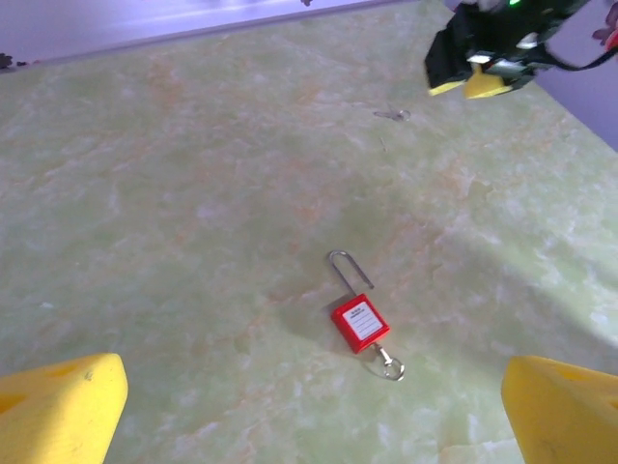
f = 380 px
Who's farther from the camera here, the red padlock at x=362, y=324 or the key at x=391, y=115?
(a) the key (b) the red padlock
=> (a)
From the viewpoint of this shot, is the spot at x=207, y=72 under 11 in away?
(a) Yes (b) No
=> (b)
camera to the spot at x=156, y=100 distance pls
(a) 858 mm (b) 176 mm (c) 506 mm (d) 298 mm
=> (c)
